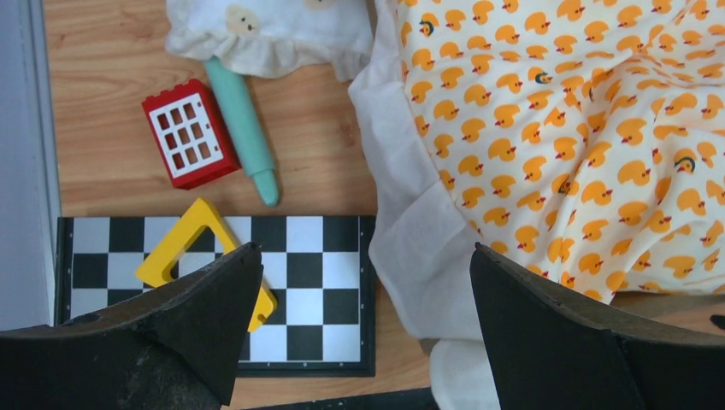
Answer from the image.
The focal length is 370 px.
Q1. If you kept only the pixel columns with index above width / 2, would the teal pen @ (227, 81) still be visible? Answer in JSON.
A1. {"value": "no"}

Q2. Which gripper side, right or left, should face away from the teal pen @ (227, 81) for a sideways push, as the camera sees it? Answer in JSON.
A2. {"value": "right"}

